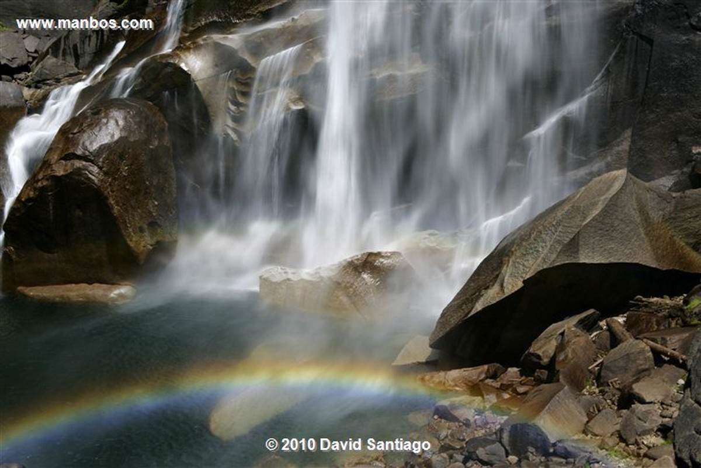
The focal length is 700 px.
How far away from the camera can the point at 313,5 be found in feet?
41.1

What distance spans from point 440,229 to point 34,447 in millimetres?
6367

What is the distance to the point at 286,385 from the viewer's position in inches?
280

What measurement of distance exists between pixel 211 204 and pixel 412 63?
4.21 metres

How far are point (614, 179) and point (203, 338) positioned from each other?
5081 mm

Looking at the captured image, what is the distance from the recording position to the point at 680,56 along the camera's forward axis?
8.06 meters

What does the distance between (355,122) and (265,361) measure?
15.9ft

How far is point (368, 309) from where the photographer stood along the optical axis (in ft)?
28.3

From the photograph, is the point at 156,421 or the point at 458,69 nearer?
the point at 156,421

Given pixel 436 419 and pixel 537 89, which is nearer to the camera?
pixel 436 419

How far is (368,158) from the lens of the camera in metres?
11.3

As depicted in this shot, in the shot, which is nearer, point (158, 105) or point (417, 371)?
point (417, 371)

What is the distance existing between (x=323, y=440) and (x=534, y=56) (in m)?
6.56

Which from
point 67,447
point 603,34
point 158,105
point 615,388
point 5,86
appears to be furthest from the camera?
point 5,86

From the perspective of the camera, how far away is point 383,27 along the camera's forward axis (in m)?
11.3

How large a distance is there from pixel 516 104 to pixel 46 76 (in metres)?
12.6

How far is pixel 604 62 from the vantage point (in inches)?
369

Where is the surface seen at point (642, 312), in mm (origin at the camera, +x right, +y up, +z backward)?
(2470, -666, -5953)

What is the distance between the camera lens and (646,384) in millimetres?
4883

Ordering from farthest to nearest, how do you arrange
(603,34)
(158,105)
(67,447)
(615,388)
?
(158,105), (603,34), (67,447), (615,388)

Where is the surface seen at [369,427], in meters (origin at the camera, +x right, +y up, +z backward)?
(0.16, -1.68, -6.09)

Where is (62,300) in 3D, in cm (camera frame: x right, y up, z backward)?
(-426, -98, -1041)

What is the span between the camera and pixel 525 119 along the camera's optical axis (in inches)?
401
